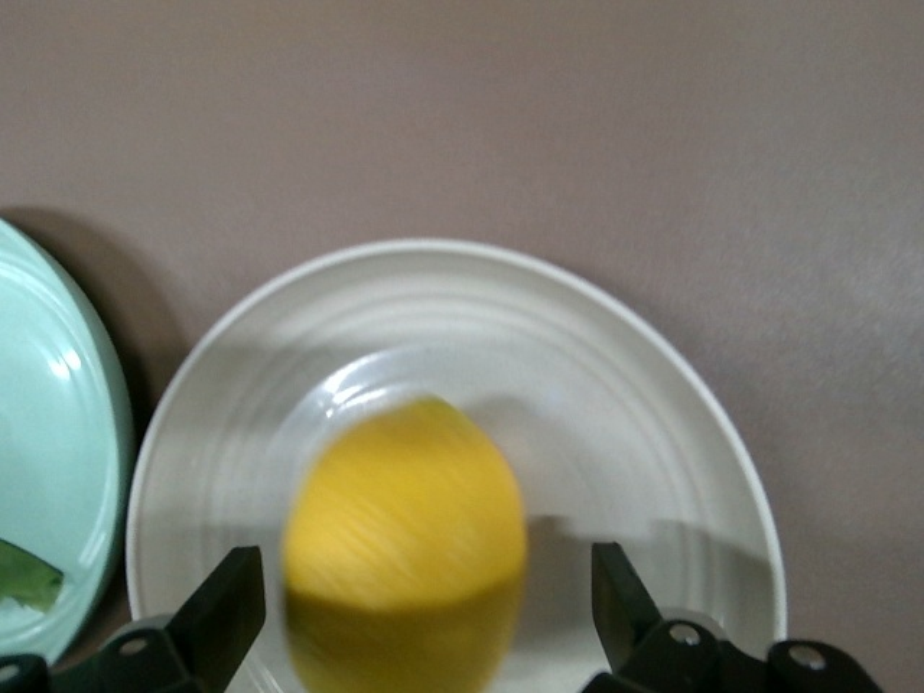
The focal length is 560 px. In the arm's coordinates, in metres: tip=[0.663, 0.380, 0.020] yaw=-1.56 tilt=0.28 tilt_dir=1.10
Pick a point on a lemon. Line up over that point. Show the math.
Lemon: at (406, 533)
Spot straight below the gripper: (428, 552)
Gap right in the picture: about 0.005 m, ignoring height (the point only appears left of the landing spot because of the viewpoint)
Gap up in the picture: about 0.015 m
Picture right, in the arm's axes = (cos(yaw), sin(yaw)) = (cos(-1.56), sin(-1.56)) = (0.011, -1.000)
Picture up, in the arm's axes = (-sin(yaw), cos(yaw)) = (1.000, 0.011)
Move = gap right * picture right + gap up * picture up = 0.005 * (0.011, -1.000) + 0.015 * (1.000, 0.011) = (0.015, -0.005) m
Goal = tip + move = (0.663, 0.380) + (0.015, -0.005) = (0.678, 0.375) m
Distance to move = sqrt(0.015^2 + (-0.005)^2) = 0.016 m
Lined up to begin with (within 0.02 m)? 0.016 < 0.02, so yes
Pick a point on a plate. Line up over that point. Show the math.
Plate: at (65, 415)
Spot straight below the gripper: (428, 552)
Gap right in the picture: about -0.149 m
Gap up in the picture: about 0.037 m
Picture right, in the arm's axes = (cos(yaw), sin(yaw)) = (cos(-1.56), sin(-1.56)) = (0.011, -1.000)
Picture up, in the arm's axes = (-sin(yaw), cos(yaw)) = (1.000, 0.011)
Move = gap right * picture right + gap up * picture up = -0.149 * (0.011, -1.000) + 0.037 * (1.000, 0.011) = (0.035, 0.149) m
Goal = tip + move = (0.663, 0.380) + (0.035, 0.149) = (0.698, 0.529) m
Distance to move = sqrt(0.035^2 + 0.149^2) = 0.153 m
Lined up to begin with (within 0.02 m)? 0.153 >= 0.02, so no
